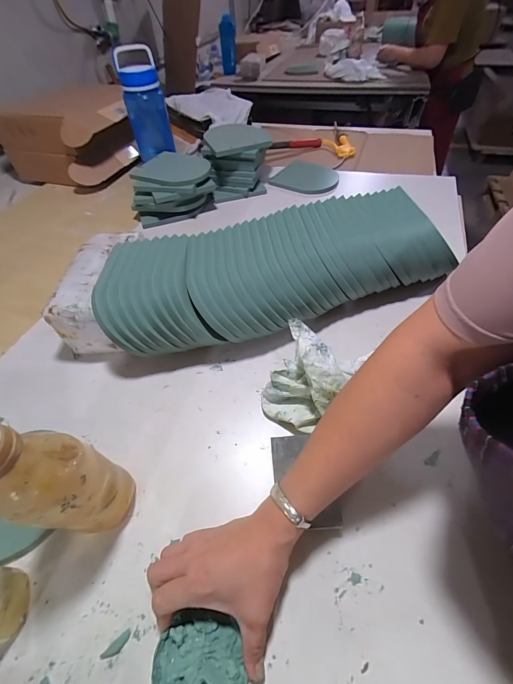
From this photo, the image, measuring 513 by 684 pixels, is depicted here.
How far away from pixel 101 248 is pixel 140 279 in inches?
6.55

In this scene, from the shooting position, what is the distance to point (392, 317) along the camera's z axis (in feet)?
1.72

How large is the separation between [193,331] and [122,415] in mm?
159

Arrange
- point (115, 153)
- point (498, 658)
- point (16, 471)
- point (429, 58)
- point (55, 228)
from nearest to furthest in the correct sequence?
point (16, 471), point (498, 658), point (55, 228), point (115, 153), point (429, 58)

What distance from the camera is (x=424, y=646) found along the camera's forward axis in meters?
0.27

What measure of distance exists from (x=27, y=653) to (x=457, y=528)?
0.45 m

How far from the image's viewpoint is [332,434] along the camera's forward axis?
27.1 centimetres

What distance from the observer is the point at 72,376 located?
0.48 metres

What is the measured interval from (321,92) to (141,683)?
244.0cm

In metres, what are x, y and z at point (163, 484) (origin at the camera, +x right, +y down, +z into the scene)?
(-0.115, 0.176, 0.371)

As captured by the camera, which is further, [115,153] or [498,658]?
[115,153]

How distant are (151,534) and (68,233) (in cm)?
77.0

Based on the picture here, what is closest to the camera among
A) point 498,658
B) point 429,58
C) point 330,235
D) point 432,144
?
point 498,658

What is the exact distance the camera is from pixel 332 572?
1.018 ft

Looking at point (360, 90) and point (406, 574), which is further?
point (360, 90)

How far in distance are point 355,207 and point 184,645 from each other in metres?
0.64

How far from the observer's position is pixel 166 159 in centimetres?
78.0

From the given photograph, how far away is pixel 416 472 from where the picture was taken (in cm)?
36.5

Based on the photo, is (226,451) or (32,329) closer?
(226,451)

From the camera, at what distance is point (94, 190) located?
91.4 centimetres

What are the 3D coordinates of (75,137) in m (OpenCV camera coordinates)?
(-0.476, -0.540, 0.790)

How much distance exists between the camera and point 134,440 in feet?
1.34

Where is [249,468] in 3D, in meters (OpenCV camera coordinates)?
(-0.009, 0.159, 0.377)
